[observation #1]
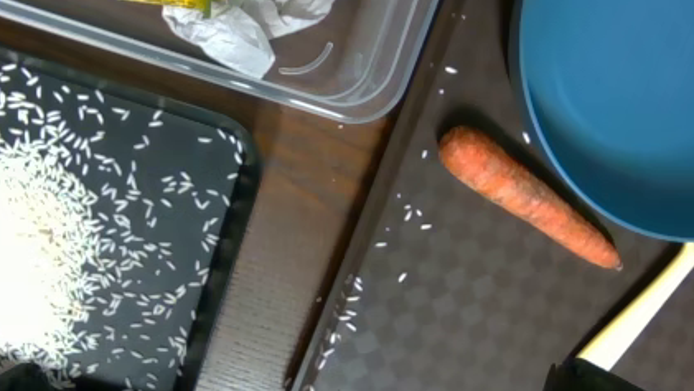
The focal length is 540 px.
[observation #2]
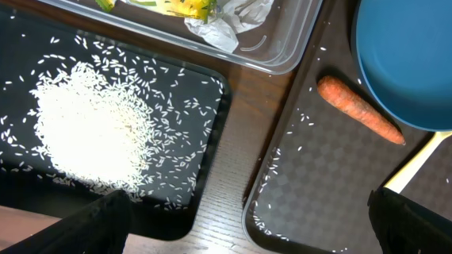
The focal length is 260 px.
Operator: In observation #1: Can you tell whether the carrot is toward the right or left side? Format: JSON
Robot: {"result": "right"}
